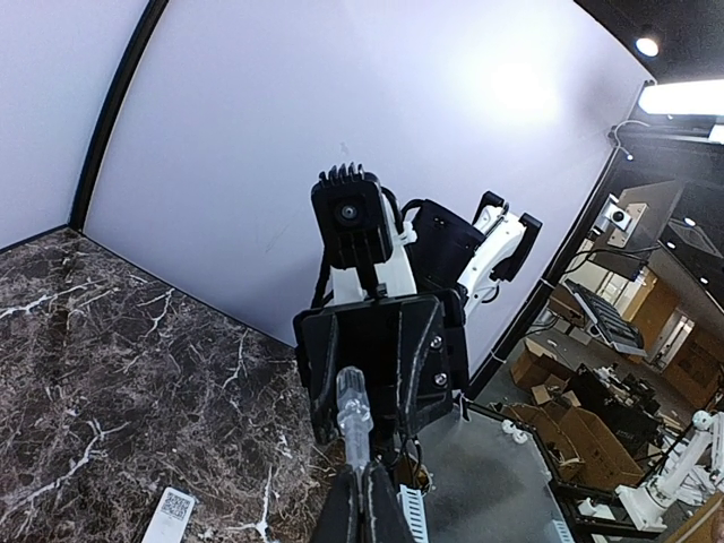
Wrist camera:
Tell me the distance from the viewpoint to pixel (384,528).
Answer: The depth of pixel (384,528) is 6.3 centimeters.
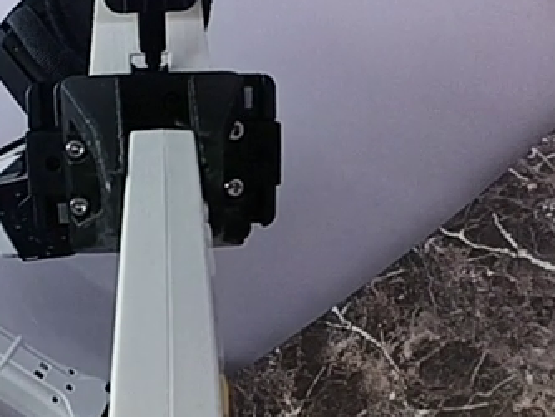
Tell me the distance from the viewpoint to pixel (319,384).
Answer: The depth of pixel (319,384) is 58.3 centimeters.
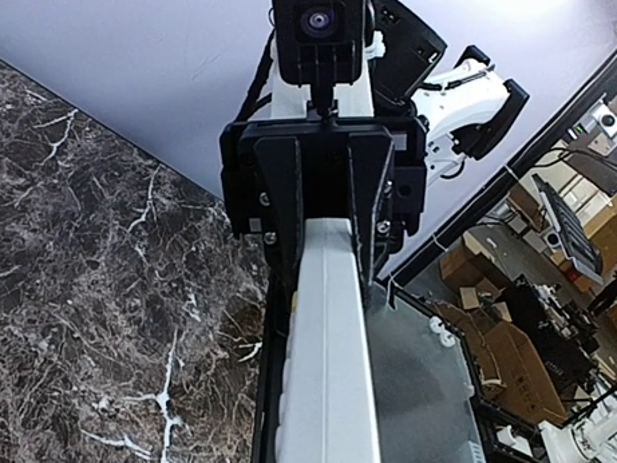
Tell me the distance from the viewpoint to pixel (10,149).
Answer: The depth of pixel (10,149) is 51.5 centimeters.
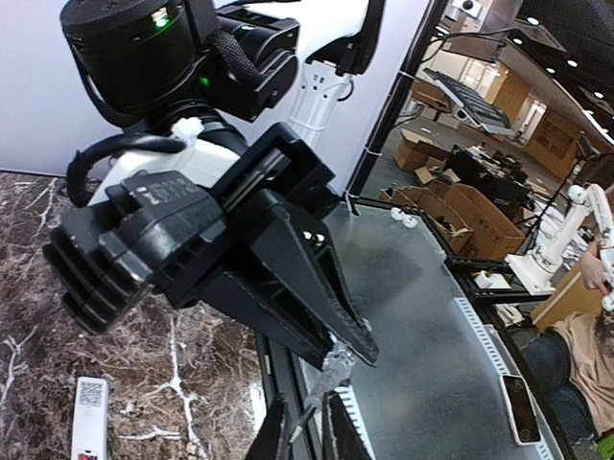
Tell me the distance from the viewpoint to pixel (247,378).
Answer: The depth of pixel (247,378) is 39.4 centimeters.
